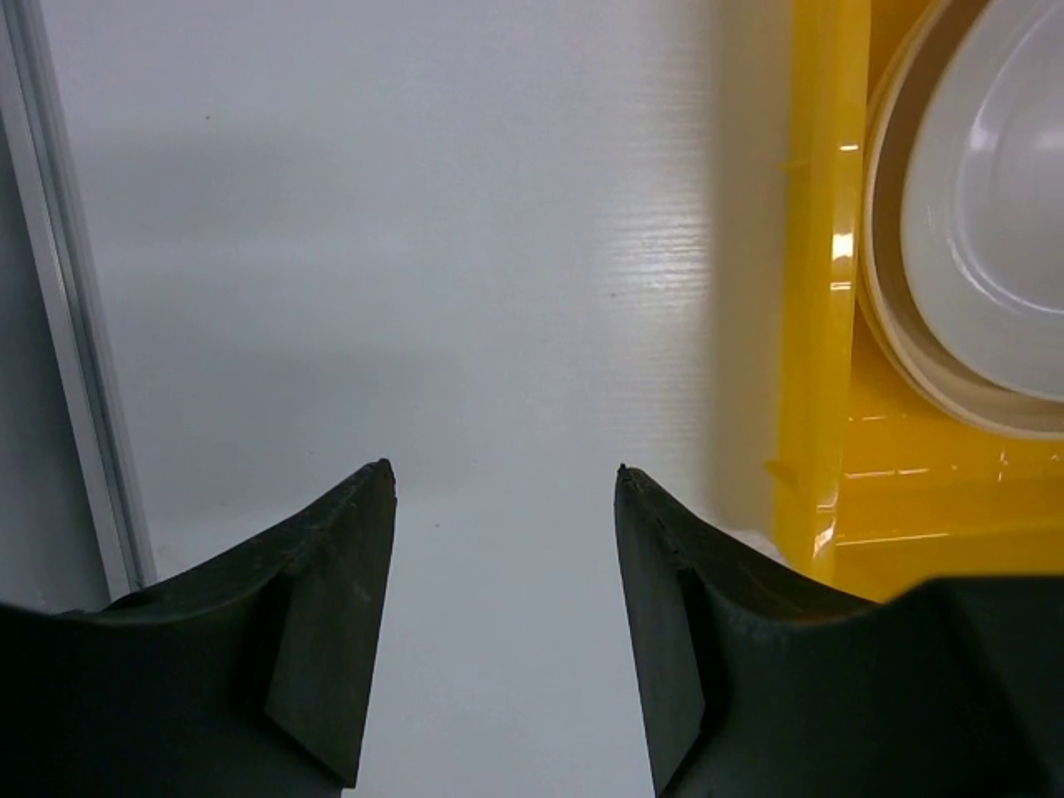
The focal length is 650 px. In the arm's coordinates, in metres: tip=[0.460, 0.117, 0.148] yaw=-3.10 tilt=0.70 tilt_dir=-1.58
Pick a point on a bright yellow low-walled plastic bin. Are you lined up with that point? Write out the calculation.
Bright yellow low-walled plastic bin: pixel (895, 497)
Where the gripper would land if it went straight down: (508, 390)
Offset right in the image ≈ 0.179 m
Offset up in the image ≈ -0.055 m
Image right, in the arm's axes = (cos(yaw), sin(yaw)) = (cos(-3.10), sin(-3.10)) = (-0.999, -0.042)
Image up, in the arm's axes = (-sin(yaw), cos(yaw)) = (0.042, -0.999)
Move = offset right × image right + offset up × image up = 0.179 × (-0.999, -0.042) + (-0.055) × (0.042, -0.999) = (-0.181, 0.047) m
New position = tip + move = (0.460, 0.117) + (-0.181, 0.047) = (0.279, 0.164) m
Length of the move = √((-0.181)² + 0.047²) = 0.187 m
Lined up (within 0.02 m)? 0.187 ≥ 0.02, so no
